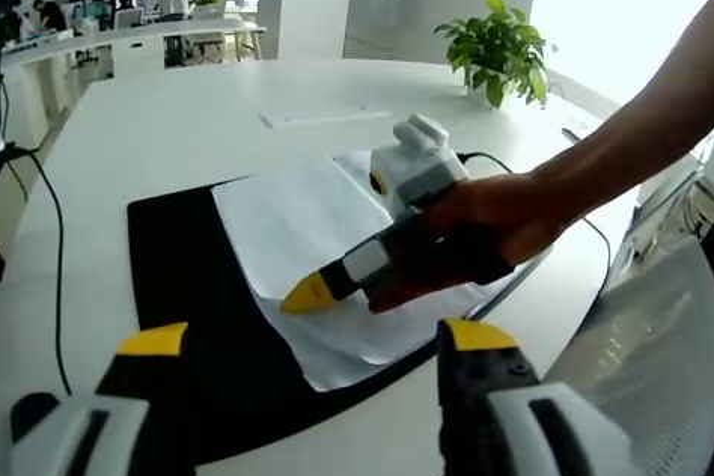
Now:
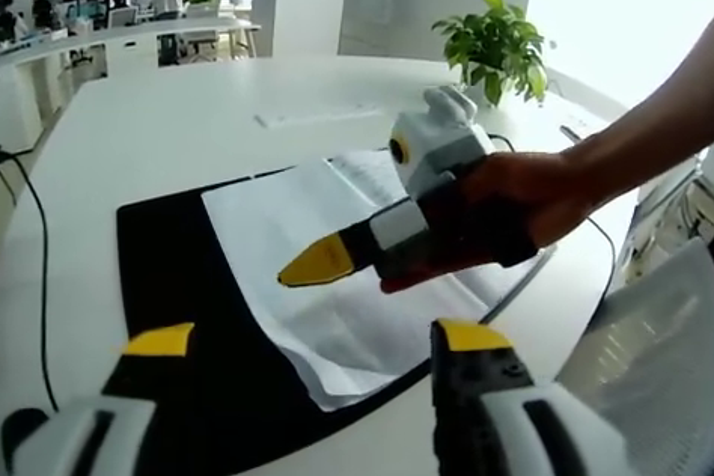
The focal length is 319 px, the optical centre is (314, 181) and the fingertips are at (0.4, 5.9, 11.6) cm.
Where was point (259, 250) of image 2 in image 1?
[266, 242]
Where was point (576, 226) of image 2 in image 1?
[553, 241]
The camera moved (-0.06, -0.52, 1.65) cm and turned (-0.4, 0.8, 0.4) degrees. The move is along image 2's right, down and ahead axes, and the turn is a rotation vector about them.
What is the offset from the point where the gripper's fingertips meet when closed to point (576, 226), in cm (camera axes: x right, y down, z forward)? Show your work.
In image 1: (553, 241)
Lens distortion: too large to triangulate
Estimated depth ≈ 17.5 cm
Right of the camera ≈ 19.4 cm
Down from the camera ≈ 3.3 cm
Offset = (right, down, depth) − fingertips = (19.4, 3.3, 17.5) − (0.4, 5.9, 11.6) = (19.0, -2.6, 5.9) cm
Would the fingertips close on that exact spot? no
